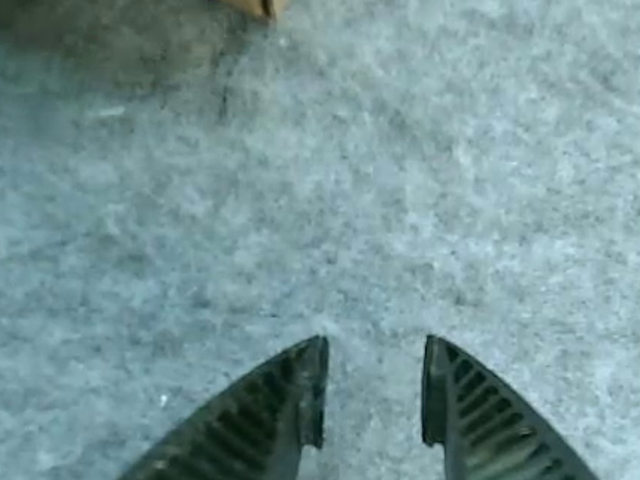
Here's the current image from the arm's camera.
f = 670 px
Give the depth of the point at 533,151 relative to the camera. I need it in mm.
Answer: 139
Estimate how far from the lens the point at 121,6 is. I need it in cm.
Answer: 14
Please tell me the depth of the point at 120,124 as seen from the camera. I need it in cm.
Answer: 14
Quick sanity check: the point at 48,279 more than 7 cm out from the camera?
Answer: Yes
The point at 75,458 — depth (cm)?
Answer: 13
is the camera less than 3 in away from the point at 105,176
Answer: No
